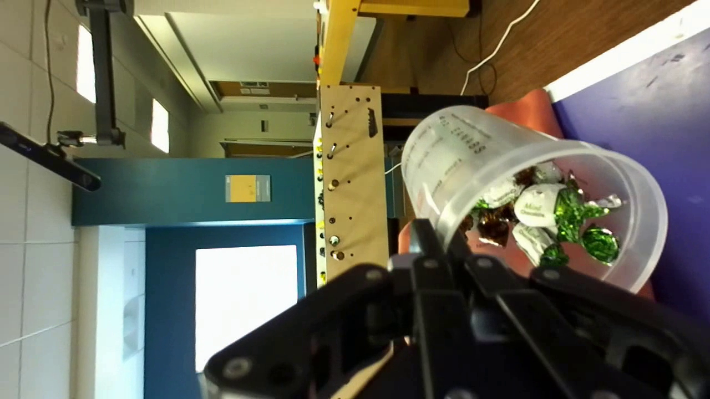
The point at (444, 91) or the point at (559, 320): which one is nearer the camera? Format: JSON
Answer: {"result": "point at (559, 320)"}
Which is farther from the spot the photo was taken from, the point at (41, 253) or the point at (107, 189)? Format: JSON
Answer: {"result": "point at (107, 189)"}
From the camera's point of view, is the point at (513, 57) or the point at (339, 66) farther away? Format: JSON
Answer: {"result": "point at (339, 66)"}
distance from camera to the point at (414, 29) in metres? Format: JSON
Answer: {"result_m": 3.23}
